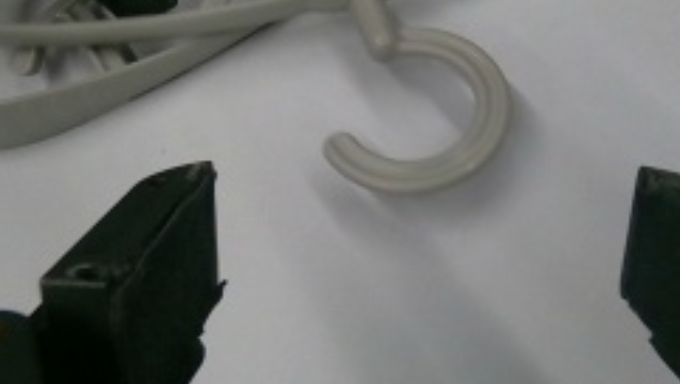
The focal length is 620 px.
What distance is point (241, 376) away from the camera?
0.189 metres

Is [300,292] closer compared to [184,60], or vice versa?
[300,292]

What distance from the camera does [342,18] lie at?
0.814 feet

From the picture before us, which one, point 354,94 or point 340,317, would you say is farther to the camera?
point 354,94

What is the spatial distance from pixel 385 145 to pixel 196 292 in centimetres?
13.7

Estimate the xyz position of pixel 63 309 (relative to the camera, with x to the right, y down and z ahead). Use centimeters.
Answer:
(-3.0, 1.3, 6.9)

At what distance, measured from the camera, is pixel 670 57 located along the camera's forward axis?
21.4 centimetres

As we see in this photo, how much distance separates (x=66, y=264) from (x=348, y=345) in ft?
0.416

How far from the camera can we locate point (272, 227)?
0.210 metres

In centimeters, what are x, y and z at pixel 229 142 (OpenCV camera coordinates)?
(-4.1, -1.9, 22.9)

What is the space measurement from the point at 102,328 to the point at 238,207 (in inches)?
5.81

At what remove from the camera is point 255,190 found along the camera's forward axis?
0.716ft

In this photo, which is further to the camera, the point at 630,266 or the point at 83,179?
the point at 83,179

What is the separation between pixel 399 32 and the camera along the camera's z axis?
0.754 feet

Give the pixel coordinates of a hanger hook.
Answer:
(492, 117)

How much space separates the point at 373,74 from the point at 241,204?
0.230ft

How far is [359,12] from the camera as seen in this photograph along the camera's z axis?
232mm

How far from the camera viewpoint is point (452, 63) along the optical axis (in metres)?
0.222
